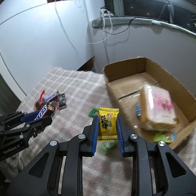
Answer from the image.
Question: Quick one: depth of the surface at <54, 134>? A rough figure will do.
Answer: ~21 cm

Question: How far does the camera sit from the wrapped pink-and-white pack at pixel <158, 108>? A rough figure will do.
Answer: ~15 cm

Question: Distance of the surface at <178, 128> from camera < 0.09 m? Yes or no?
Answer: No

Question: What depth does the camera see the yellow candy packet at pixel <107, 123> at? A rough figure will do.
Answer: ~12 cm

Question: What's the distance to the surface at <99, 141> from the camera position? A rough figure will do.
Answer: ~19 cm

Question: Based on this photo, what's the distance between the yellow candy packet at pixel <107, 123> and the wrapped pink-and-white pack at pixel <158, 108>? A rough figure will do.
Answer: ~11 cm

